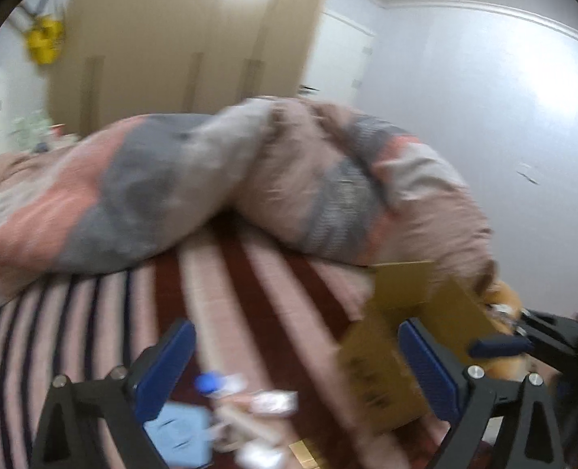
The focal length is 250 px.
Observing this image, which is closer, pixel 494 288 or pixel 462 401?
pixel 462 401

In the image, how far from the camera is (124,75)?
1.236 m

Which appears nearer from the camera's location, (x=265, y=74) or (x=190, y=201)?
(x=190, y=201)

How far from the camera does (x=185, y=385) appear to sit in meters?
0.281

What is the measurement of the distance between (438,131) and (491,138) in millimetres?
521

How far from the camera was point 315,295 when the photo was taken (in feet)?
1.600

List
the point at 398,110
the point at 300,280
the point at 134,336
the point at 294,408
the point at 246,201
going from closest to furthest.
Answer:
1. the point at 294,408
2. the point at 134,336
3. the point at 300,280
4. the point at 246,201
5. the point at 398,110

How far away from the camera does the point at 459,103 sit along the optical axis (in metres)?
1.549

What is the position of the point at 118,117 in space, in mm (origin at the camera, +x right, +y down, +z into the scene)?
(-1291, -901, 1399)

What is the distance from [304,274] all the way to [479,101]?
2.121 meters

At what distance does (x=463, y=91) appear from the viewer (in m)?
1.486

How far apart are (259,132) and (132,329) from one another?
43.8cm

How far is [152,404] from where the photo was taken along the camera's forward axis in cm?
6.8

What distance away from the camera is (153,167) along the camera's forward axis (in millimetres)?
426

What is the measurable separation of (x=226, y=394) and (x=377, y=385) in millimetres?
202

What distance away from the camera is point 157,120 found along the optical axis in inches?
19.48

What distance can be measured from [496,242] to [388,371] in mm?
1900

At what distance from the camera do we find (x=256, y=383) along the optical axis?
0.310 meters

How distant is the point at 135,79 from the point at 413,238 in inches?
78.26

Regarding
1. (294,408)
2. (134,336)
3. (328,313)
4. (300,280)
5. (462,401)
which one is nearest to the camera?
(462,401)

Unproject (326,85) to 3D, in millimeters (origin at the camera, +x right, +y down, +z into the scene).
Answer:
(410, -1693, 2425)

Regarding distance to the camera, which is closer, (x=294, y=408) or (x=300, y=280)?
(x=294, y=408)

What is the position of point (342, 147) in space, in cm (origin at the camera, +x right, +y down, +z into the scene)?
(14.7, -24.6, 65.7)
